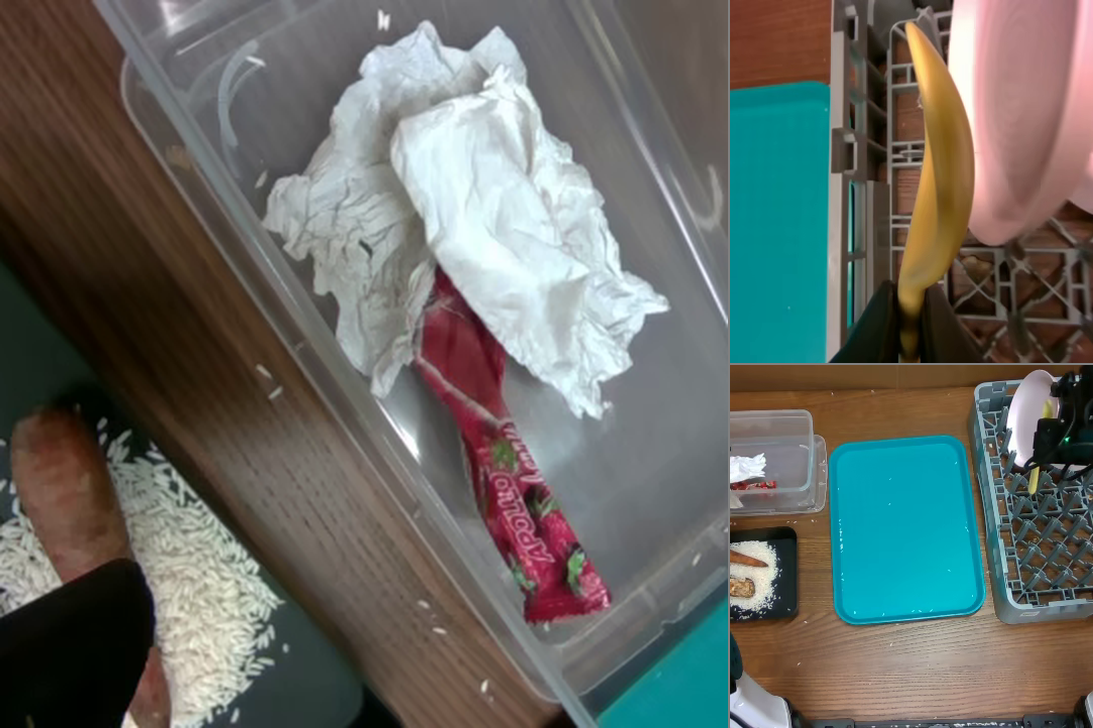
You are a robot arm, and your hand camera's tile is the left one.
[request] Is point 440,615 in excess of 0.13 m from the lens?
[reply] yes
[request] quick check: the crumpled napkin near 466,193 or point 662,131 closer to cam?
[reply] the crumpled napkin near 466,193
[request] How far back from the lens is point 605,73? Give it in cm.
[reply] around 27.2 cm
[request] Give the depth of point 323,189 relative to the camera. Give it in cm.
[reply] around 24.1 cm
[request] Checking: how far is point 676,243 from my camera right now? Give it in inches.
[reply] around 11.3 in
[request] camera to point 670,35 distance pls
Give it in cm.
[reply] around 25.2 cm
